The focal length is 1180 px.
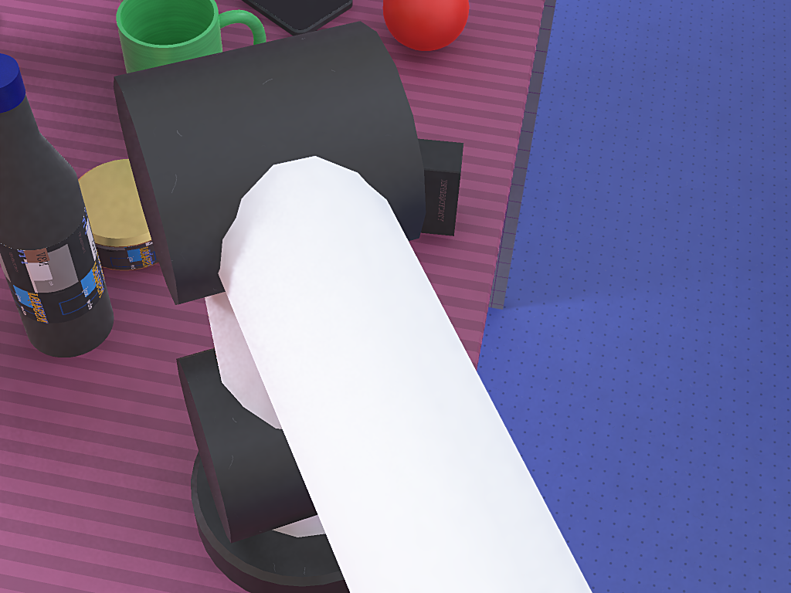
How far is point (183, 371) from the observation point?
2.066 feet

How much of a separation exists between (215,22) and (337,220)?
0.446 meters

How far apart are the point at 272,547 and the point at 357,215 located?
277 mm

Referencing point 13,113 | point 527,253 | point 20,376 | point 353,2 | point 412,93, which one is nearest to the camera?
point 13,113

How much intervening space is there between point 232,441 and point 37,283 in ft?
0.697

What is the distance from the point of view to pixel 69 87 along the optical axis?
968 millimetres

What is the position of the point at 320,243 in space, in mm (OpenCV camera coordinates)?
(-30, -21, 475)

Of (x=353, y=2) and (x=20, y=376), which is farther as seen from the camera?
(x=353, y=2)

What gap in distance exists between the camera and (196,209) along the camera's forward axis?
48.9 cm

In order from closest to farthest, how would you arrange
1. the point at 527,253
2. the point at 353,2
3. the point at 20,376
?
the point at 20,376, the point at 353,2, the point at 527,253

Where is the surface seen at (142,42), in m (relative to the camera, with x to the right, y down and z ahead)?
(-0.184, -0.185, 0.862)

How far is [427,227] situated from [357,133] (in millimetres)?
378

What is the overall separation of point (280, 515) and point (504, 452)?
0.730ft

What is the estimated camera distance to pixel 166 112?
1.611 feet

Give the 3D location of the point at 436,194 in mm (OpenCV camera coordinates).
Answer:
(30, -73, 850)

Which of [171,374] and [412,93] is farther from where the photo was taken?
[412,93]

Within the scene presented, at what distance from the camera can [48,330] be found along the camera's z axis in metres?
0.782

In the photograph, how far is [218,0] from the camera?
104.1 centimetres

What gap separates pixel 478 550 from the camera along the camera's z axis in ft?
1.340

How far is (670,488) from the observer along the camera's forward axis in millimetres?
1666

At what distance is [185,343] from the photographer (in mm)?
818

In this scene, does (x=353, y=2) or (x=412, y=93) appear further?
(x=353, y=2)

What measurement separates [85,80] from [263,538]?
46.1cm
